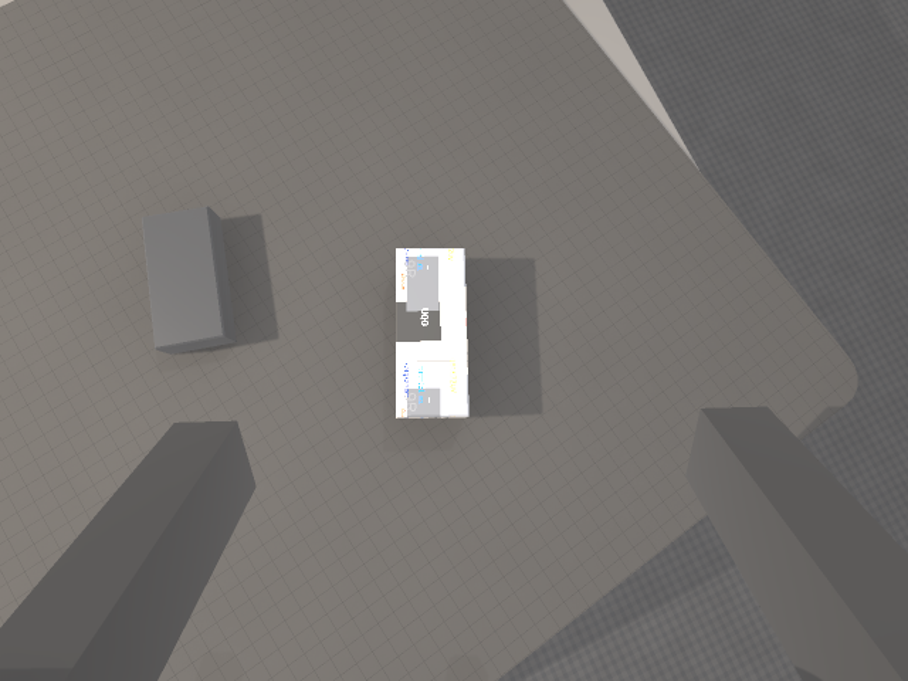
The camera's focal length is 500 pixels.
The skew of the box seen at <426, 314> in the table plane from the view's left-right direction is 89°.
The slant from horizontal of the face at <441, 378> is 0°.
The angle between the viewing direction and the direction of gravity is 11°.
